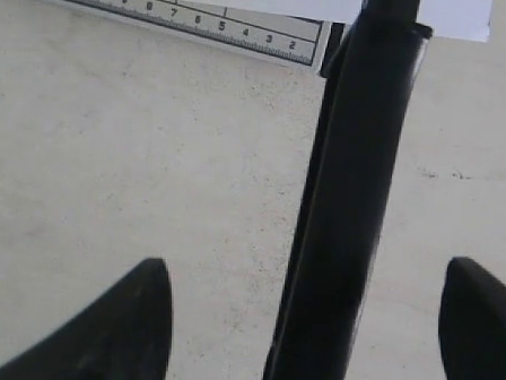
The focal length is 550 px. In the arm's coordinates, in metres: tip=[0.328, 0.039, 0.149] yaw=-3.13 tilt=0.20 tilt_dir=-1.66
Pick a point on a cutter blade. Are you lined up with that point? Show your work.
Cutter blade: pixel (341, 241)
Going straight down, the gripper lands at: (308, 295)
Gap right in the image ≈ 0.005 m
Gap up in the image ≈ 0.019 m
Image right, in the arm's axes = (cos(yaw), sin(yaw)) = (cos(-3.13), sin(-3.13)) = (-1.000, -0.012)
Image up, in the arm's axes = (-sin(yaw), cos(yaw)) = (0.012, -1.000)
Move = gap right × image right + gap up × image up = 0.005 × (-1.000, -0.012) + 0.019 × (0.012, -1.000) = (-0.005, -0.019) m
Goal = tip + move = (0.328, 0.039) + (-0.005, -0.019) = (0.323, 0.020) m
Distance to move = √((-0.005)² + (-0.019)²) = 0.01965 m
Lined up (within 0.02 m)? 0.01965 < 0.02, so yes
